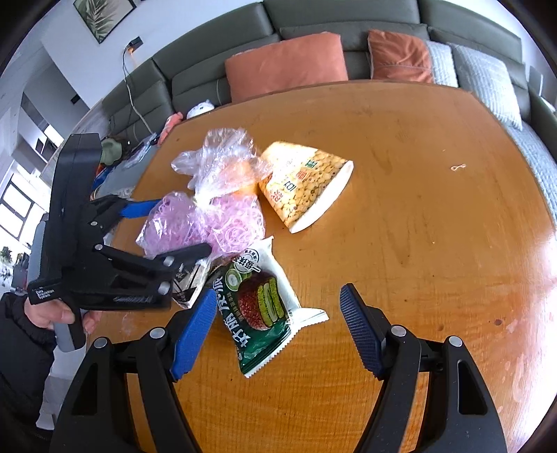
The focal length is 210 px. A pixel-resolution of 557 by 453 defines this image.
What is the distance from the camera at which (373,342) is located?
0.070 metres

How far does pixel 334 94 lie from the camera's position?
0.312m

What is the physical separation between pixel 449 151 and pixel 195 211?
0.994 ft

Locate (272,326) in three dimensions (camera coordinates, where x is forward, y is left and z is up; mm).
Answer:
(147, 5, -66)

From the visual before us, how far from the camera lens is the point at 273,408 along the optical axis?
13.7cm

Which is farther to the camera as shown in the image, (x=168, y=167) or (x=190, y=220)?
(x=168, y=167)

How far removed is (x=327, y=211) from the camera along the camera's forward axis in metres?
0.208

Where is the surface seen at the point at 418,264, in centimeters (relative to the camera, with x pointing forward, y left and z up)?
(15.6, -12.2, -2.5)

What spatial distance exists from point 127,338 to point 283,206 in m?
0.266

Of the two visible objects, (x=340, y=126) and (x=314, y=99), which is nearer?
(x=340, y=126)

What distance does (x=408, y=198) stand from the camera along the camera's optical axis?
186 mm

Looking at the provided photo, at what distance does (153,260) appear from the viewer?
139mm

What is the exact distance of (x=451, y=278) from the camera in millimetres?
139

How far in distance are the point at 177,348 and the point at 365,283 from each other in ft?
0.487

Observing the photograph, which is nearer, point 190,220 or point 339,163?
point 190,220

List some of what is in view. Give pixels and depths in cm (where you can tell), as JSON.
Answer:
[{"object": "wooden bench", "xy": [434, 216], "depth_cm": 16.8}, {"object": "green snack wrapper", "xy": [261, 307], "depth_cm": 15.7}, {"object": "green sofa", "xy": [313, 17]}]

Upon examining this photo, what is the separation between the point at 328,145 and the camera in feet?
0.825

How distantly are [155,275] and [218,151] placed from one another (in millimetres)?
111
